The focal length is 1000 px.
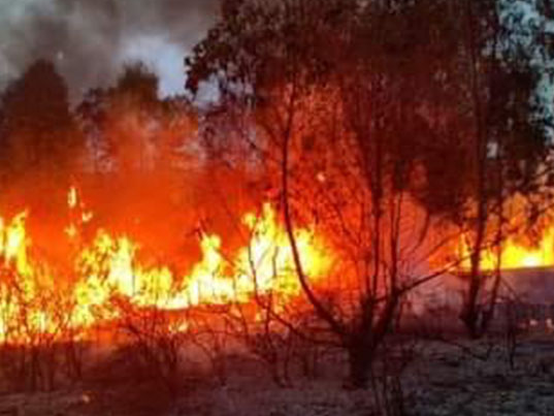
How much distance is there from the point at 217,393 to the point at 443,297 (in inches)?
495

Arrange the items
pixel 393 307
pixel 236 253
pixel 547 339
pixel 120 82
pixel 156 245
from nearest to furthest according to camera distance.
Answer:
pixel 393 307 < pixel 547 339 < pixel 236 253 < pixel 156 245 < pixel 120 82

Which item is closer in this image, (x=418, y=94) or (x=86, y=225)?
(x=418, y=94)

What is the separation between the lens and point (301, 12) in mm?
14287

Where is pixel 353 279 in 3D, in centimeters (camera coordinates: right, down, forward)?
(151, 141, 1997)

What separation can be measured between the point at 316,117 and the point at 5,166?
23956 mm

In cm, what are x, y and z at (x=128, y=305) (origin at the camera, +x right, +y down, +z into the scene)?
(-249, 162, 1664)

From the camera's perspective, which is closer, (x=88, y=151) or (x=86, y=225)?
(x=86, y=225)

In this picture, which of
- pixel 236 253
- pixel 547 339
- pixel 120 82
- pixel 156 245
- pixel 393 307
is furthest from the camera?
pixel 120 82

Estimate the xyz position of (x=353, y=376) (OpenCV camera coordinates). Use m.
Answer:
(1.07, 2.37, 14.22)

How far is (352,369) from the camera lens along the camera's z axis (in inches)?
561

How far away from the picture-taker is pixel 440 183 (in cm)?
1998

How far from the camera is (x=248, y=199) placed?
1925cm

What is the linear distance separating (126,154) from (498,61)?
70.4ft

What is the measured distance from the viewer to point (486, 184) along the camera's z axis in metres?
20.9

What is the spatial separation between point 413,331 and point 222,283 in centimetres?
603

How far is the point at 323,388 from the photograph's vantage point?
1426 centimetres

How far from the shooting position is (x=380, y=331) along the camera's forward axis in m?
14.0

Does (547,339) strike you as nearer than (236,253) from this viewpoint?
Yes

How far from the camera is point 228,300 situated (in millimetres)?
18996

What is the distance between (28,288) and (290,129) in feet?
28.7

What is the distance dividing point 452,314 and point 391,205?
8.04 m

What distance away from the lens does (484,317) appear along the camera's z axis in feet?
61.8
